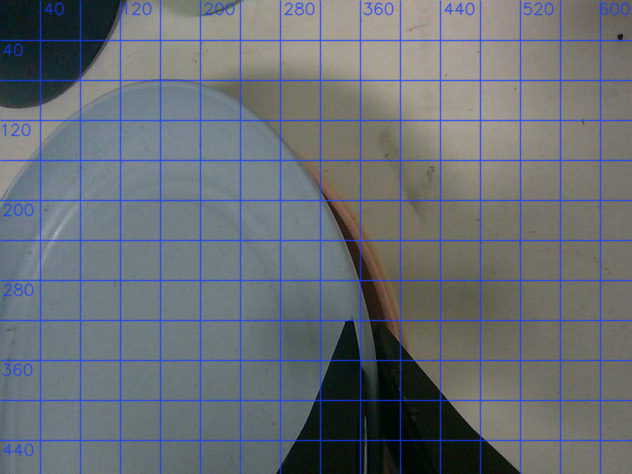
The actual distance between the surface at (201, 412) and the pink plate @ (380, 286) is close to 8 cm.
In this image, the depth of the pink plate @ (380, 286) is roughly 10 cm.
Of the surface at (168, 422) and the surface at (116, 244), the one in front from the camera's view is the surface at (168, 422).
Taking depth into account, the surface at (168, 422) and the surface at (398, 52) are 17 cm apart.
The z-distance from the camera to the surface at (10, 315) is 18 cm.
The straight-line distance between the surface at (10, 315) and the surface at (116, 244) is 7 cm.
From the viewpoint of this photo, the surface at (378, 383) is 8 cm away.
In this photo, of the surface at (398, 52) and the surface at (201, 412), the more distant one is the surface at (398, 52).
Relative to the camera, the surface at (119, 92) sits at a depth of 15 cm.
